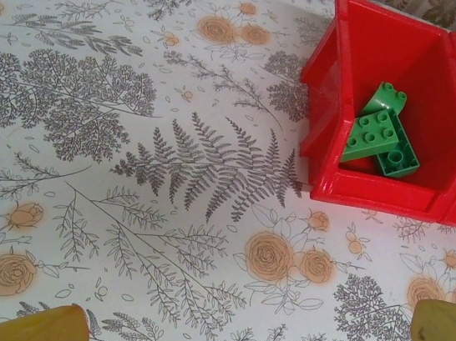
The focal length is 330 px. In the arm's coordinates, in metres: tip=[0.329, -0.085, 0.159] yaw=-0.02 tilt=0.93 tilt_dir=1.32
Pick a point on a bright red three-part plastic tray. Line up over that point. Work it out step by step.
Bright red three-part plastic tray: pixel (452, 77)
Going straight down, the gripper lands at: (185, 340)
Error right in the image ≈ 0.208 m
Error up in the image ≈ 0.208 m
Image right, in the arm's axes = (cos(yaw), sin(yaw)) = (cos(-0.02), sin(-0.02)) = (1.000, -0.020)
Image up, in the arm's axes = (-sin(yaw), cos(yaw)) = (0.020, 1.000)
Move = error right × image right + error up × image up = 0.208 × (1.000, -0.020) + 0.208 × (0.020, 1.000) = (0.212, 0.204) m
Goal = tip + move = (0.329, -0.085) + (0.212, 0.204) = (0.541, 0.119) m
Length of the move = √(0.212² + 0.204²) = 0.294 m
Lined up before the move (within 0.02 m)? 0.294 ≥ 0.02, so no
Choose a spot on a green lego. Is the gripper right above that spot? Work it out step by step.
Green lego: pixel (372, 137)
Going straight down, the gripper lands at: (185, 340)
Error right in the image ≈ 0.146 m
Error up in the image ≈ 0.162 m
Image right, in the arm's axes = (cos(yaw), sin(yaw)) = (cos(-0.02), sin(-0.02)) = (1.000, -0.020)
Image up, in the arm's axes = (-sin(yaw), cos(yaw)) = (0.020, 1.000)
Move = error right × image right + error up × image up = 0.146 × (1.000, -0.020) + 0.162 × (0.020, 1.000) = (0.149, 0.159) m
Goal = tip + move = (0.329, -0.085) + (0.149, 0.159) = (0.478, 0.074) m
Length of the move = √(0.149² + 0.159²) = 0.218 m
Lined up (within 0.02 m)? 0.218 ≥ 0.02, so no
